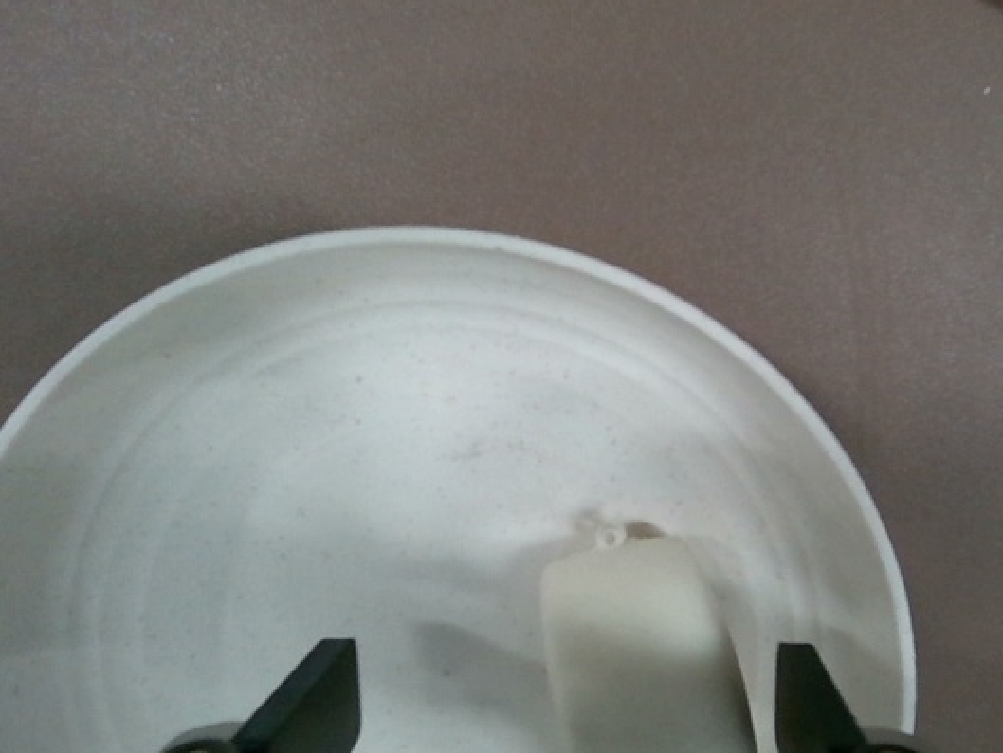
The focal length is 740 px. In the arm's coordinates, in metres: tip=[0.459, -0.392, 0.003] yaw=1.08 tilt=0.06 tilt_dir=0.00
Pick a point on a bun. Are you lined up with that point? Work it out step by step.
Bun: at (645, 689)
Where the gripper would land: (566, 688)
Offset right in the picture ≈ 0.016 m
Offset up in the picture ≈ 0.013 m
Picture right, in the arm's axes = (cos(yaw), sin(yaw)) = (cos(1.08), sin(1.08)) = (0.471, 0.882)
Picture up, in the arm's axes = (-sin(yaw), cos(yaw)) = (-0.882, 0.471)
Move = offset right × picture right + offset up × picture up = 0.016 × (0.471, 0.882) + 0.013 × (-0.882, 0.471) = (-0.004, 0.020) m
Target = tip + move = (0.459, -0.392) + (-0.004, 0.020) = (0.455, -0.372) m
Distance to move = √((-0.004)² + 0.020²) = 0.02040 m
Lined up (within 0.02 m)? 0.02040 ≥ 0.02, so no
